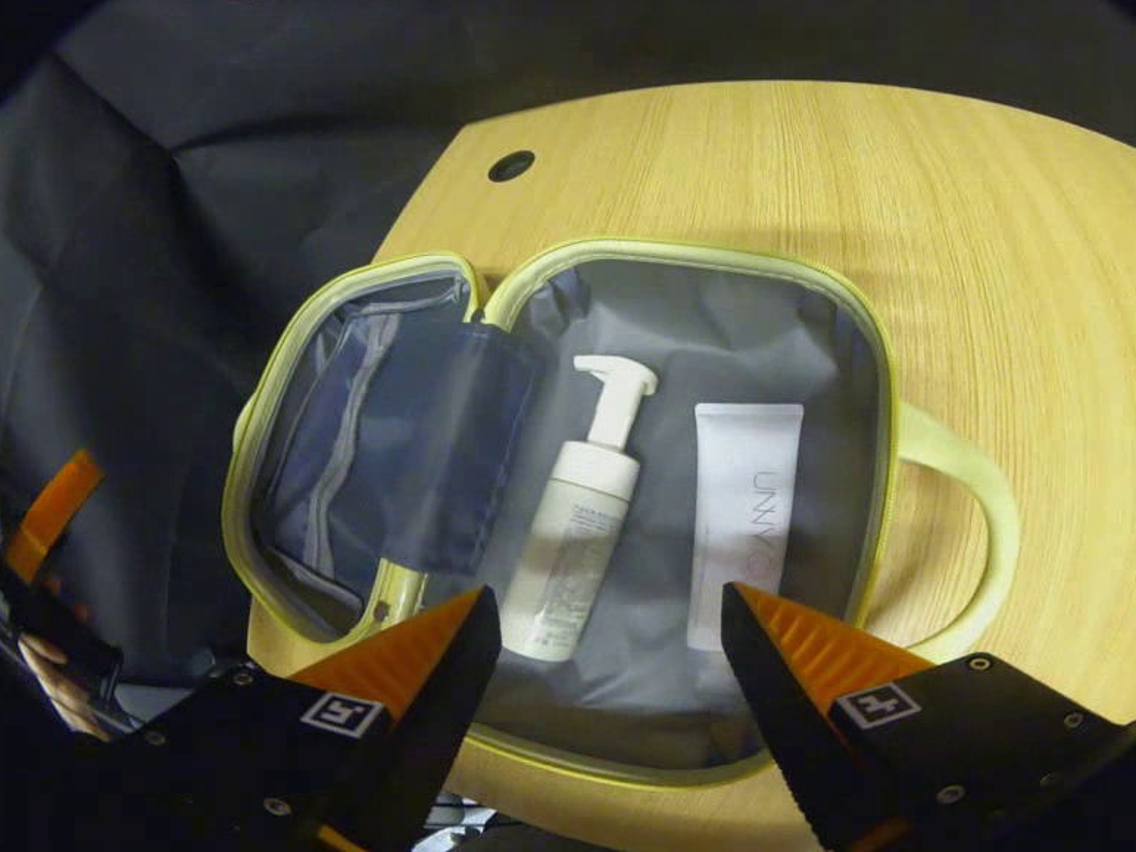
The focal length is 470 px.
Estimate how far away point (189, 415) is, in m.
0.559
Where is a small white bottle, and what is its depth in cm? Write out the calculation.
Location: (596, 474)
Opposite edges: (542, 497), (623, 521)
Size in the image = √((623 − 542)² + (521 − 497)²) = 84 px
True size ≈ 4.9 cm
Depth = focal length × true size ÷ size in the image = 470 × 4.9 ÷ 84 = 27.4 cm
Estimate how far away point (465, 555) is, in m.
0.259
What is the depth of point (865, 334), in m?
0.218
